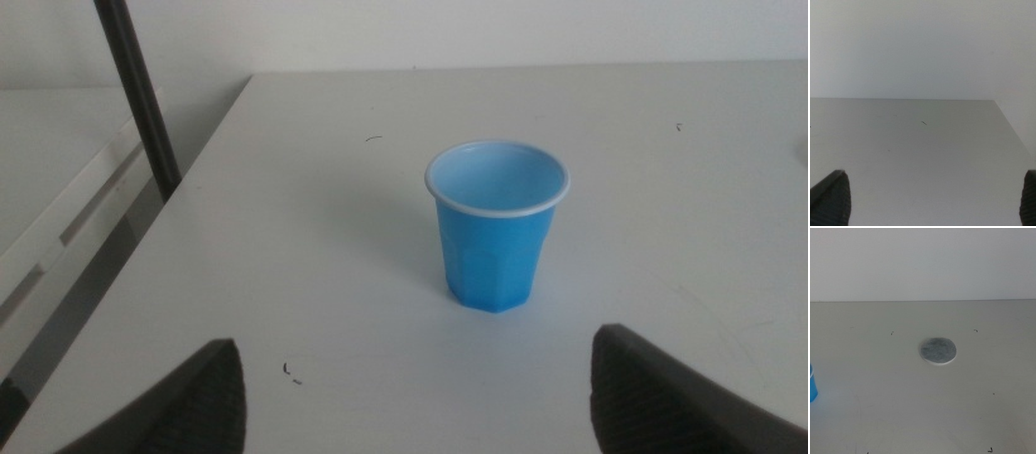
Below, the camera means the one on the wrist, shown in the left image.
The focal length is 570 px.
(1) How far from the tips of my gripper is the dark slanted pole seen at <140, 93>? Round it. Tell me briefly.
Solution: Around 39cm, I'd say.
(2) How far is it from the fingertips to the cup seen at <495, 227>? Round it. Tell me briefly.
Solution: 17cm away.
